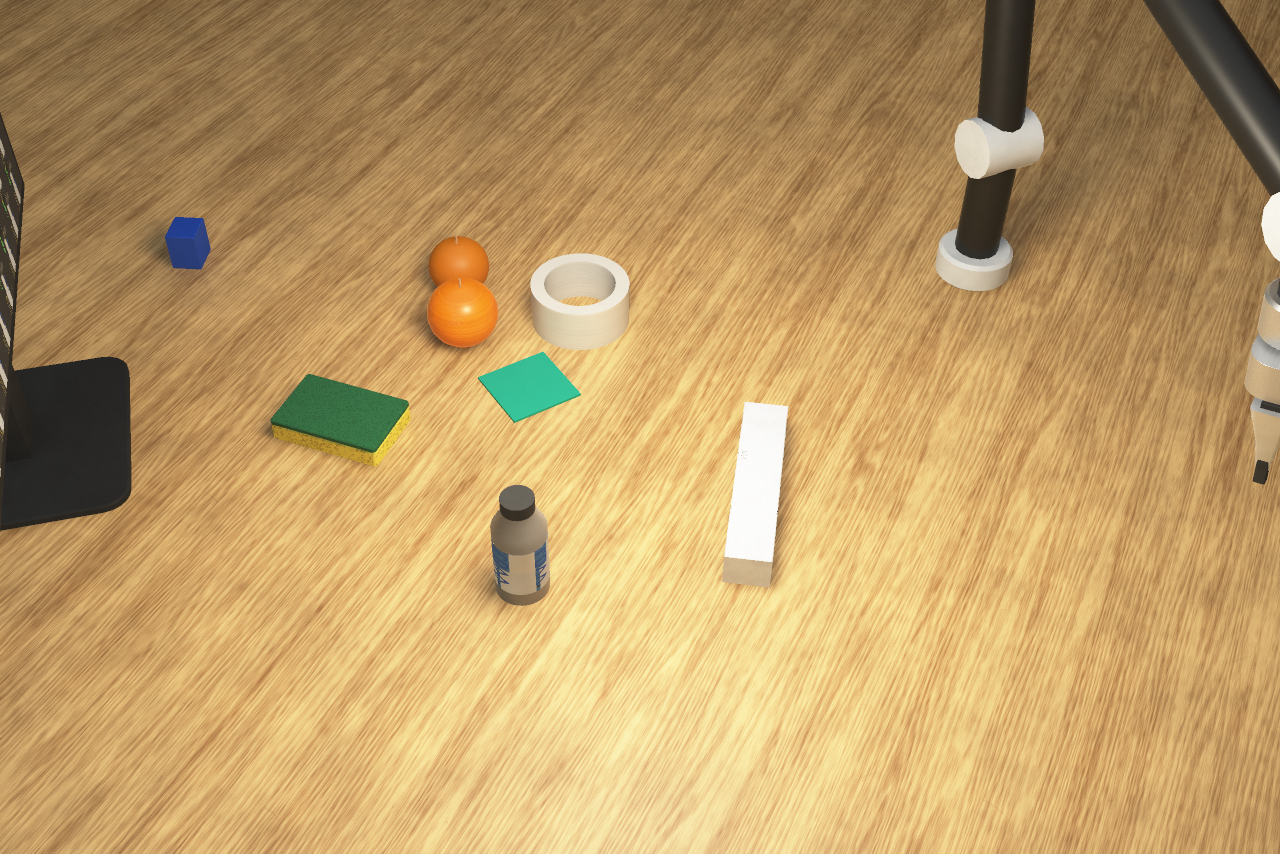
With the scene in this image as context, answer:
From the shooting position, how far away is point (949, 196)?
5.686 ft

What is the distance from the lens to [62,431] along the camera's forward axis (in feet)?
4.622

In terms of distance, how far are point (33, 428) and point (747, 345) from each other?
723 mm

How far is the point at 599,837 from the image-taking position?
1108 mm

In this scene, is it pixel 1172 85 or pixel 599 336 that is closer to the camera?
pixel 599 336

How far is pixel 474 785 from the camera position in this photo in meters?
1.140

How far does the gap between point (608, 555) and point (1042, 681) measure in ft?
1.292

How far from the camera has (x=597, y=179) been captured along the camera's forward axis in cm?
175.0

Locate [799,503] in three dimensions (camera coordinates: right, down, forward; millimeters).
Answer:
(151, 72, 1365)

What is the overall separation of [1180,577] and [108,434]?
3.349 ft

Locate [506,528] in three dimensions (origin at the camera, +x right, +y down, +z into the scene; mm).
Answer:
(-112, 86, 1215)

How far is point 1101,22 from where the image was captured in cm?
204.8

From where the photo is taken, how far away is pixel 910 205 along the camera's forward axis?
5.639 ft

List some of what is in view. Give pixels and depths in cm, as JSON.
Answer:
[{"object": "bottle", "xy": [520, 548], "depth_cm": 121.9}, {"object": "block", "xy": [188, 243], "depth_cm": 158.8}]

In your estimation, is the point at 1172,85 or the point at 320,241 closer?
the point at 320,241

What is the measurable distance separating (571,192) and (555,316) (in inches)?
11.27

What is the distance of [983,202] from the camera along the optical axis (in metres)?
1.536

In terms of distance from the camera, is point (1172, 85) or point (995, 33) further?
point (1172, 85)
